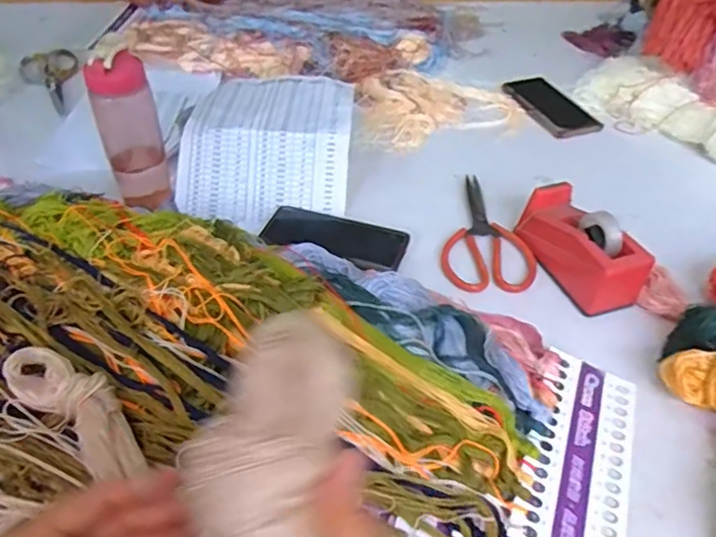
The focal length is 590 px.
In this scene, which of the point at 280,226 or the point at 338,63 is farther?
the point at 338,63

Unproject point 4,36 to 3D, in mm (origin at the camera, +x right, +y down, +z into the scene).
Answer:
(-609, -398, 1007)

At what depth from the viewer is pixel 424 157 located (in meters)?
0.824

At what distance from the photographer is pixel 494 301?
636 millimetres

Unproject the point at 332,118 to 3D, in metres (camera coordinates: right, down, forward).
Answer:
(-0.033, -0.184, 0.742)

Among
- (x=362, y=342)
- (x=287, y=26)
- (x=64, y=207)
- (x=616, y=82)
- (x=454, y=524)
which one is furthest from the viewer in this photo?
(x=287, y=26)

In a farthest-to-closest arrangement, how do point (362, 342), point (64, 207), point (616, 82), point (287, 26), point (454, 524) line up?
point (287, 26) > point (616, 82) > point (64, 207) > point (362, 342) > point (454, 524)

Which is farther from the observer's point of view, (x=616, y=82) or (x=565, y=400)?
(x=616, y=82)

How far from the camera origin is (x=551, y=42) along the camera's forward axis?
1.081 metres

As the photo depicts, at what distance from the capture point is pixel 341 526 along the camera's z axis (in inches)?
10.25

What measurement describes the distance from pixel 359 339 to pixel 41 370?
27.3 cm

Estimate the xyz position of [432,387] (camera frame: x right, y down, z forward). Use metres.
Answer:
(0.065, 0.105, 0.517)

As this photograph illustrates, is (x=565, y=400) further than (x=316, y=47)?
No

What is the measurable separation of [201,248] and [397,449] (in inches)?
10.39

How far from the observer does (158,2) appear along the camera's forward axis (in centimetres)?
112.9

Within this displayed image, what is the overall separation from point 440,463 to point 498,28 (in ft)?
3.033

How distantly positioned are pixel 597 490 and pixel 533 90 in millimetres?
676

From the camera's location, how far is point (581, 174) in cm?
81.9

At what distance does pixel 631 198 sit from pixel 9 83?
0.957 m

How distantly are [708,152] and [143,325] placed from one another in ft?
2.494

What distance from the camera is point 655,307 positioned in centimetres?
62.8

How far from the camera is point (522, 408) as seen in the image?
1.706ft

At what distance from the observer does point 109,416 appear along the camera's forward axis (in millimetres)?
470
